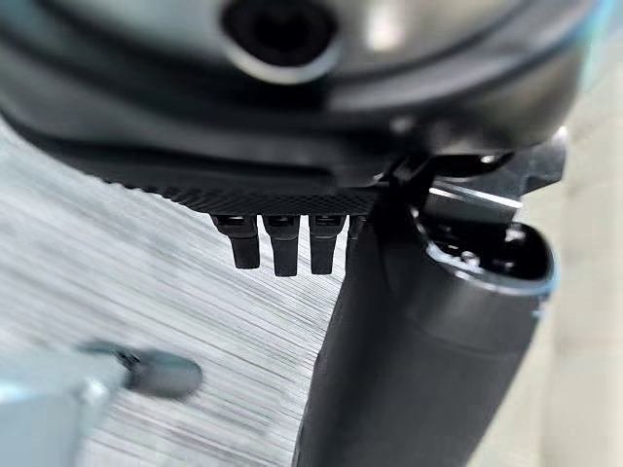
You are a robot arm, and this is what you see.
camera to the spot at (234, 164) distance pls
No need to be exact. Around 65 mm.
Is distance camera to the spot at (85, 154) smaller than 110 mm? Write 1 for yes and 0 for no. 1
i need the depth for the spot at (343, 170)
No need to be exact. Around 65 mm.
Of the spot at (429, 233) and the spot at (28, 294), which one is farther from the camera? The spot at (28, 294).
